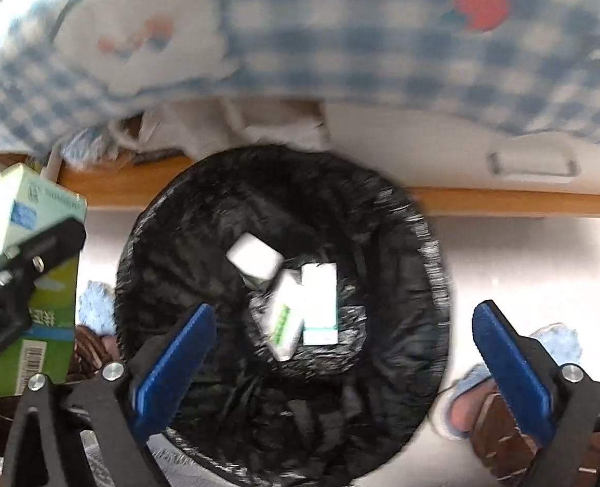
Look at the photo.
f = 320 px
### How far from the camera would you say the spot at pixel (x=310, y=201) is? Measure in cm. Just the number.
29.6

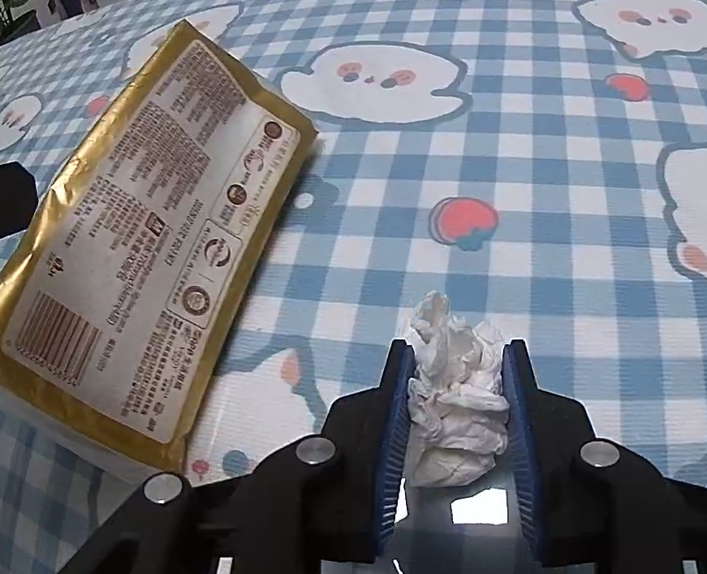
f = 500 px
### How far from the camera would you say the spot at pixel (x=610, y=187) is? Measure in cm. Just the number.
17.7

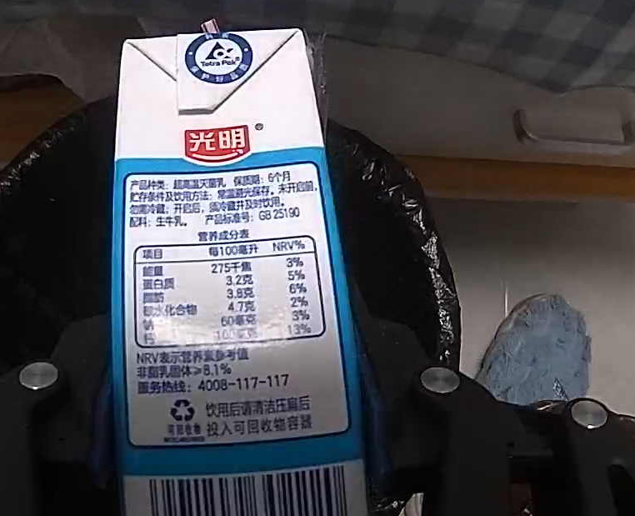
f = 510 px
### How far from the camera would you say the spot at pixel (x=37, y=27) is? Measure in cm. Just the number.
29.0

